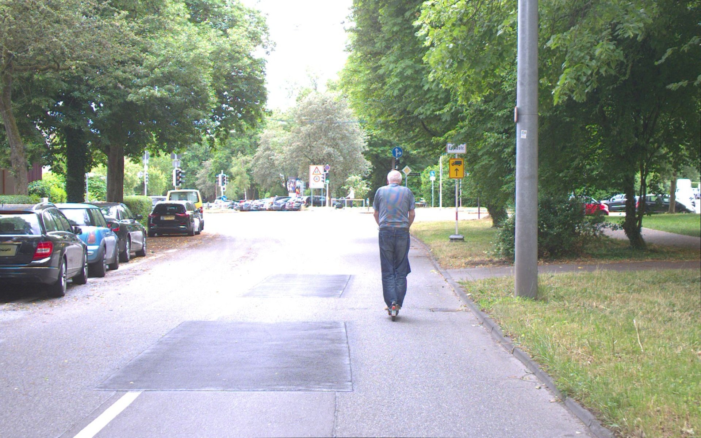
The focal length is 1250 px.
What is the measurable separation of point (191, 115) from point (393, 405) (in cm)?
3243

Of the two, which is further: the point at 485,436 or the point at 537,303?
the point at 537,303

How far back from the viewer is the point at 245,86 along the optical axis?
4688cm

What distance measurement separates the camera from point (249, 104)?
157ft

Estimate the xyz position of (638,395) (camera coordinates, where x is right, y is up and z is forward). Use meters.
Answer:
(1.99, -1.23, 8.58)

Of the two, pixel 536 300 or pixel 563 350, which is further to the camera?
pixel 536 300

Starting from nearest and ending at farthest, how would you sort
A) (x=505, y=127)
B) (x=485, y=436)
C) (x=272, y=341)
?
(x=485, y=436)
(x=272, y=341)
(x=505, y=127)

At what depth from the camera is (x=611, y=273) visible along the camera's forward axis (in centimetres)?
2227

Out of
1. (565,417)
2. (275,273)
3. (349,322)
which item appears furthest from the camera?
(275,273)

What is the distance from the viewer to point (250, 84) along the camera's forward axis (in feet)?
153

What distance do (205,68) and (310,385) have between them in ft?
89.7

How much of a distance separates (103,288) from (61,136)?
23180mm

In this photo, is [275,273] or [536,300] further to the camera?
[275,273]

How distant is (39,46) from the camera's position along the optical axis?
31237mm

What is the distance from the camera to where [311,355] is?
12.1 metres

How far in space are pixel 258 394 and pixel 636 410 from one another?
10.3 ft

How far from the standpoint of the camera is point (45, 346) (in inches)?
510

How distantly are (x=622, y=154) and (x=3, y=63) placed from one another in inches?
664

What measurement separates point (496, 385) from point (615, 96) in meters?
17.4

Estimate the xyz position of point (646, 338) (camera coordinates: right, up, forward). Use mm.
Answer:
(2867, -1182, 12020)

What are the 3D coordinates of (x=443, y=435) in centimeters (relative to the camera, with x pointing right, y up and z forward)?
(63, -144, 821)

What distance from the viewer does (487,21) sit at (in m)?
23.0

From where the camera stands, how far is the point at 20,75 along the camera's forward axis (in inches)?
1277
